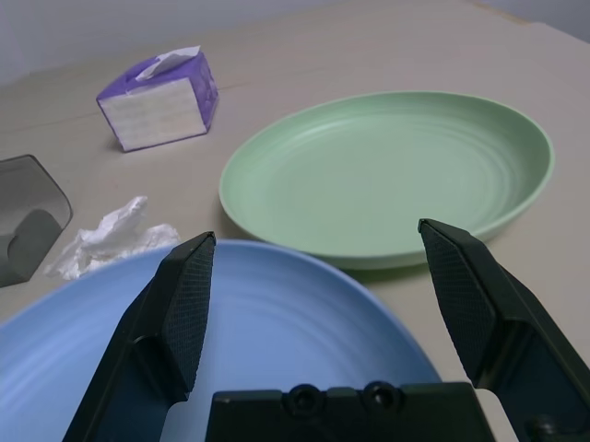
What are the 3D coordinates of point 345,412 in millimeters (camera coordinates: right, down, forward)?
(9, 32, 61)

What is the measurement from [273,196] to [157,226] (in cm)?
8.1

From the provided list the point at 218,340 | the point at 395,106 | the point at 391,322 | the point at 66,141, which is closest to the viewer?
the point at 391,322

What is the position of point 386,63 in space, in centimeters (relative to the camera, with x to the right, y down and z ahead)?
(12.0, -19.6, 45.2)

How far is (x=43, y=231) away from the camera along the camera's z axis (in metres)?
0.262

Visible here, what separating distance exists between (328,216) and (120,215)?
0.124 metres

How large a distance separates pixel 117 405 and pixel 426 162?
24.2 cm

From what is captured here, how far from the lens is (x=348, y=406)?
0.201 ft

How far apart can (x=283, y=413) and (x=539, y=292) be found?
0.158 meters

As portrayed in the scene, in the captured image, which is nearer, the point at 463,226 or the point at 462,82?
the point at 463,226

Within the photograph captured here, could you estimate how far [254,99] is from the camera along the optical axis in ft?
1.454

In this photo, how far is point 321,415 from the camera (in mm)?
60

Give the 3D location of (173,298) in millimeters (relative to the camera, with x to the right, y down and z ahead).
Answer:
(-29, 19, 89)

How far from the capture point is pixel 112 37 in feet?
2.749

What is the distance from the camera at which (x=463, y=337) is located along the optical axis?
9.4 centimetres

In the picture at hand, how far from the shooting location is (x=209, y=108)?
1.338 ft

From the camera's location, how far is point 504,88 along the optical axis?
1.094 ft

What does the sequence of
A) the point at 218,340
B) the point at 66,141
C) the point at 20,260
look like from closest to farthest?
the point at 218,340 < the point at 20,260 < the point at 66,141

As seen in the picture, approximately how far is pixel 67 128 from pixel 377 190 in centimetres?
43.6

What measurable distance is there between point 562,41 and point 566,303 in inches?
14.10

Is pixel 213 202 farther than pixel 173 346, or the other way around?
pixel 213 202

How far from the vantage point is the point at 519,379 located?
79mm

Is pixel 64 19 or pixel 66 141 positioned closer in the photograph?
pixel 66 141
